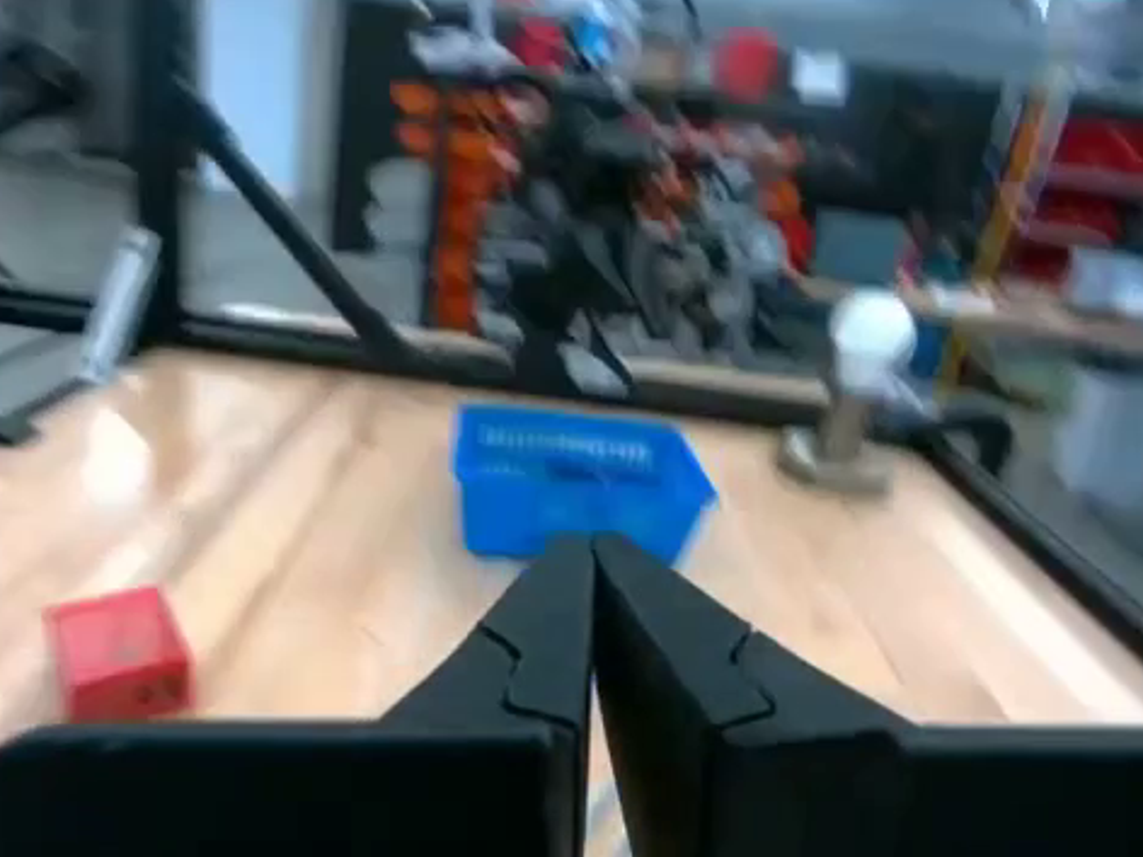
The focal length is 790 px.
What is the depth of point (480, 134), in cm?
240.3
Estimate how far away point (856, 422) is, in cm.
63.3
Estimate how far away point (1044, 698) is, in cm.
40.5
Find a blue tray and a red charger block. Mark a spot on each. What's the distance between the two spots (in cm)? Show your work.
Blue tray: pixel (531, 451), depth ≈ 53.8 cm
Red charger block: pixel (122, 652), depth ≈ 31.4 cm
Difference across the image ≈ 18.6 cm
Depth difference = 53.8 - 31.4 = 22.4 cm
Straight-line distance = sqrt(difference across the image^2 + depth difference^2) = sqrt(18.6^2 + 22.4^2) = 29.1 cm
